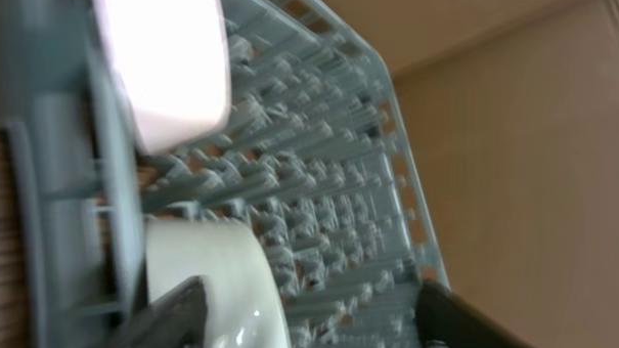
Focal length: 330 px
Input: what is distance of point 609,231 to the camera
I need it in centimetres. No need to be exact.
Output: 52 centimetres
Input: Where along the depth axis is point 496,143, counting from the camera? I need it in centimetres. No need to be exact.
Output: 62 centimetres
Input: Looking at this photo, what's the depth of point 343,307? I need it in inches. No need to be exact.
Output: 15 inches
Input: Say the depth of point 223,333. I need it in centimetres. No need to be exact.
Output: 12 centimetres
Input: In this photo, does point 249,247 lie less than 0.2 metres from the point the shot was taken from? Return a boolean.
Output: true
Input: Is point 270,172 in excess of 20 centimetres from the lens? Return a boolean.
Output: true
